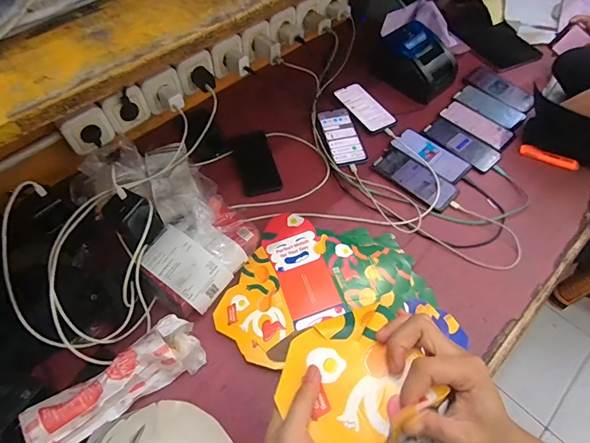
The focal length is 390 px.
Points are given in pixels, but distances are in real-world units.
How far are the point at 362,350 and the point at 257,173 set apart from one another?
0.551 meters

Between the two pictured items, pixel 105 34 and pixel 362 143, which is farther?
pixel 362 143

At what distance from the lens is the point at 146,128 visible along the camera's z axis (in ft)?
2.868

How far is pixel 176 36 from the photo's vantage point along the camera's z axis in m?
0.351

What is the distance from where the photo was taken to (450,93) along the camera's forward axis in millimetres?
956

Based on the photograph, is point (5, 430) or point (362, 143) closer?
point (5, 430)

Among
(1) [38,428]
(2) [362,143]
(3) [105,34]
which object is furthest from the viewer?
(2) [362,143]

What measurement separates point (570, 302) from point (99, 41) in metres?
1.729

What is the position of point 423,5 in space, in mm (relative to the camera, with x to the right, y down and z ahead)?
(361, -603, 1080)

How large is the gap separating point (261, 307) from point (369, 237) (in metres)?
0.231

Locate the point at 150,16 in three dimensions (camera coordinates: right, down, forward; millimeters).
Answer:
(-136, -192, 362)

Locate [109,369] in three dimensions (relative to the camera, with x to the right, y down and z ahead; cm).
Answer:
(-25.8, 20.6, 53.8)

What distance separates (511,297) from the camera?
26.30 inches

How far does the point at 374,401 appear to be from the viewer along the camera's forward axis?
0.284m

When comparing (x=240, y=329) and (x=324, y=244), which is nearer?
(x=240, y=329)

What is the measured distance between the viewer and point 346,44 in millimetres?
976

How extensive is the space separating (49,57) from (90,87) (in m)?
0.053

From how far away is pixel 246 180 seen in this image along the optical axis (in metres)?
0.793

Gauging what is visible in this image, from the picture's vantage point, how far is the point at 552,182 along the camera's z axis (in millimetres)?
802

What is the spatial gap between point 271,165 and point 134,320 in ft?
1.303

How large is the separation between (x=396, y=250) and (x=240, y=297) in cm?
29.4

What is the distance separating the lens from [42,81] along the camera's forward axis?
1.013 ft

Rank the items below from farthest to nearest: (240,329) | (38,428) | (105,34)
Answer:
1. (240,329)
2. (38,428)
3. (105,34)
